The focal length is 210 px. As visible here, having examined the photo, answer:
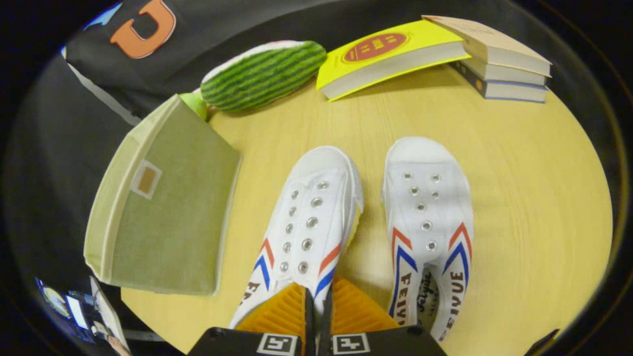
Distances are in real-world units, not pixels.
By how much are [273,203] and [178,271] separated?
0.559ft

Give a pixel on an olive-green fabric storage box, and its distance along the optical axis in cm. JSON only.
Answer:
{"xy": [169, 217], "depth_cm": 20.7}

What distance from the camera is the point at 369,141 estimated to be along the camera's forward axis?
11.08 inches

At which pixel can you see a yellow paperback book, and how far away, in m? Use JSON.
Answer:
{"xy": [389, 55], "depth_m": 0.259}

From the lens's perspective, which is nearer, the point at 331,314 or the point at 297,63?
the point at 331,314

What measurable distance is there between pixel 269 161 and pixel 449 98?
12.87 inches

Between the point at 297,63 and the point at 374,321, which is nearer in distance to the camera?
the point at 374,321

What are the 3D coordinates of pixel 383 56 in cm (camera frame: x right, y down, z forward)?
(10.5, -22.6, 26.6)

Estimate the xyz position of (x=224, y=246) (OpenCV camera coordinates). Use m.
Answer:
(-0.139, 0.114, 0.275)

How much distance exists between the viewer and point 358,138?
29.2 centimetres

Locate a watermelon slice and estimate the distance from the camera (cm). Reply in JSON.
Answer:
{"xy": [263, 74], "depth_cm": 34.4}

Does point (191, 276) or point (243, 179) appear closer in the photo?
point (191, 276)

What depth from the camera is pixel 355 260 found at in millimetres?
195

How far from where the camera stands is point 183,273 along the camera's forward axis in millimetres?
201

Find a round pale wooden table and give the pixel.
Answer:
[520,217]

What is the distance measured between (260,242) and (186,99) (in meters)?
0.466

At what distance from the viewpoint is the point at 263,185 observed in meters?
0.301

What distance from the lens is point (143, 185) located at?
0.179 meters

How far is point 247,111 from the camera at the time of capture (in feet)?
1.532

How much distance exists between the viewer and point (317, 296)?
0.116 metres

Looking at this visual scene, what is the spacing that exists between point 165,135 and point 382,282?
32.0 cm
